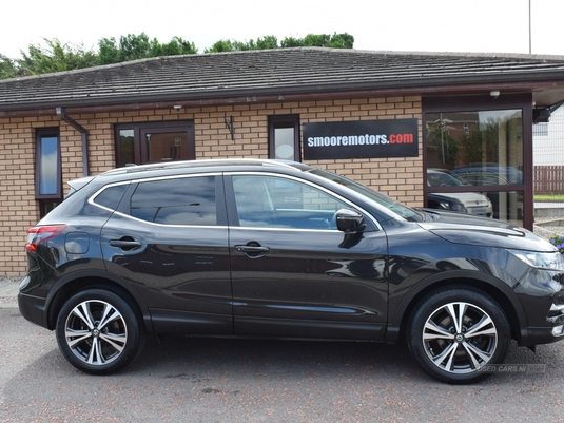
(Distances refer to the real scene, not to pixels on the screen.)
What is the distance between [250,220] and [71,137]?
221 inches

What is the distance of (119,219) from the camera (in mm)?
4412

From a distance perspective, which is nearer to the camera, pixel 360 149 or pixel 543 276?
pixel 543 276

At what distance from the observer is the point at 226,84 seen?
7987mm

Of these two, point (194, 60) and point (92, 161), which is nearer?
point (92, 161)

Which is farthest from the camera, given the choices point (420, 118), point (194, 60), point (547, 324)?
point (194, 60)

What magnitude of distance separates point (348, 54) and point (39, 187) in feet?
20.5

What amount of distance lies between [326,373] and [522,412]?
1484mm

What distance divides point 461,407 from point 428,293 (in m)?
0.84

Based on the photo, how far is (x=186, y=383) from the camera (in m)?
4.16

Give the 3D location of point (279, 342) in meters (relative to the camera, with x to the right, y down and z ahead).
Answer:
(-0.02, 1.30, 5.13)

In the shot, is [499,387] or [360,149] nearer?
[499,387]

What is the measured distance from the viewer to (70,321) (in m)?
4.40

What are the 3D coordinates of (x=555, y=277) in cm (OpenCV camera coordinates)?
(207, 50, 388)

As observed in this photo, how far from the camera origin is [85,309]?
172 inches

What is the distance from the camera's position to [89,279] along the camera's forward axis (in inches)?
176

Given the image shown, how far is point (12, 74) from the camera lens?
1364 inches

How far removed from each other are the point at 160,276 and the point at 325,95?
425 centimetres

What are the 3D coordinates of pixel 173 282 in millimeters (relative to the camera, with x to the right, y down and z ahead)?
(-888, 578, 4245)

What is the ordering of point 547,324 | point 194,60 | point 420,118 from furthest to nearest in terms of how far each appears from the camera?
point 194,60
point 420,118
point 547,324

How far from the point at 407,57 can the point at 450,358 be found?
6.51 meters

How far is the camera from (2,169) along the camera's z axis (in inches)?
349

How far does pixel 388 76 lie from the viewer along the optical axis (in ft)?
24.4
